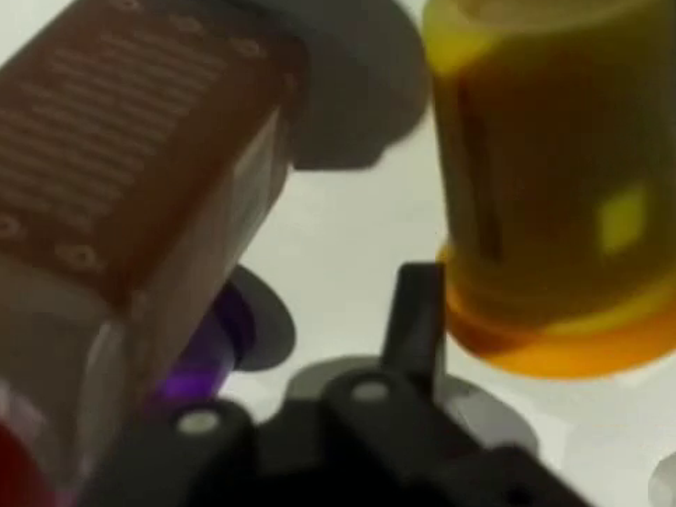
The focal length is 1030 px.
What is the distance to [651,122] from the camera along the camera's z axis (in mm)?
142

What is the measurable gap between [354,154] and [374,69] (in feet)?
0.078

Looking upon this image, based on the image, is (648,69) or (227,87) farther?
(227,87)

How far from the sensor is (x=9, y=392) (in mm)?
141

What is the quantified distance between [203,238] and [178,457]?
0.221 ft

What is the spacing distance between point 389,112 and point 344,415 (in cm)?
9.8

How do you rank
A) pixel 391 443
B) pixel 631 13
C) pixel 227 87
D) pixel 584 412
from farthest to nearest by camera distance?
1. pixel 584 412
2. pixel 227 87
3. pixel 631 13
4. pixel 391 443

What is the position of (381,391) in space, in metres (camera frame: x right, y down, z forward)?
(0.005, 0.016, 0.122)

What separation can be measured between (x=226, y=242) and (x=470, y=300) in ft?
0.159

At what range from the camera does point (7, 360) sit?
142 millimetres

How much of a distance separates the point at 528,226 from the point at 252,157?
56 millimetres

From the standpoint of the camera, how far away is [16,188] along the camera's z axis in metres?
0.156

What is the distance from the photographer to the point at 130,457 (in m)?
0.112

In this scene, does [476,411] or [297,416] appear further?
[476,411]

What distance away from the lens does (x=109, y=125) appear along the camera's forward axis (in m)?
0.168

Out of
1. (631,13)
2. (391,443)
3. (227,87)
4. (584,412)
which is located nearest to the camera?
(391,443)

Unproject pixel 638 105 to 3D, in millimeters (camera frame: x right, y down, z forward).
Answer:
(42, -21, 140)

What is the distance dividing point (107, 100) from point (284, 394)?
133mm

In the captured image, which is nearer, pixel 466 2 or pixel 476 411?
pixel 466 2

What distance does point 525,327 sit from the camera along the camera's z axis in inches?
6.10

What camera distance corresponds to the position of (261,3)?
0.194 metres

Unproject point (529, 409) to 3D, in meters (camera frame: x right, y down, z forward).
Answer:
(0.048, 0.039, 0.254)

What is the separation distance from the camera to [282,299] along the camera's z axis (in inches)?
10.14
